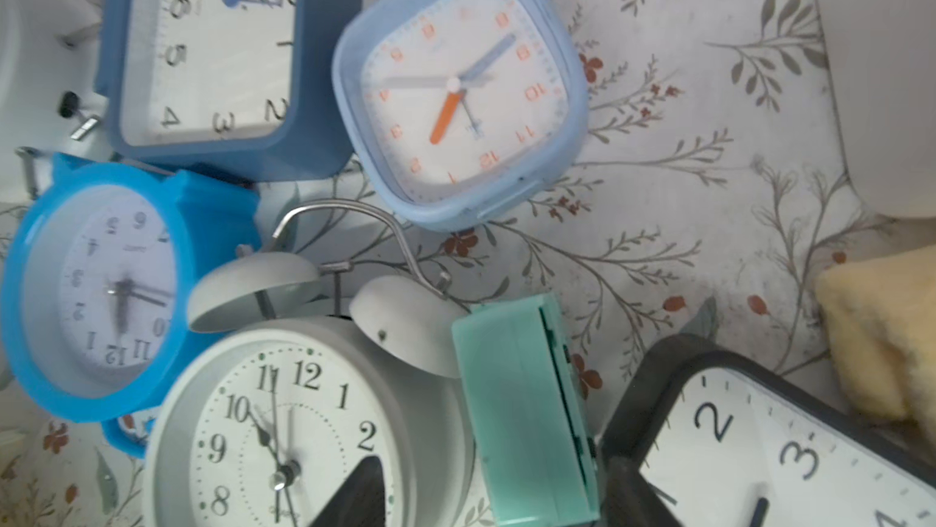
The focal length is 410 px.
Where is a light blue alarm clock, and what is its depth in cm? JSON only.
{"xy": [125, 234], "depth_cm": 19.1}
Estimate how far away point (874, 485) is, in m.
0.13
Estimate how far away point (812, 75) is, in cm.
16.6
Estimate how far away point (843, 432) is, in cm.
12.7
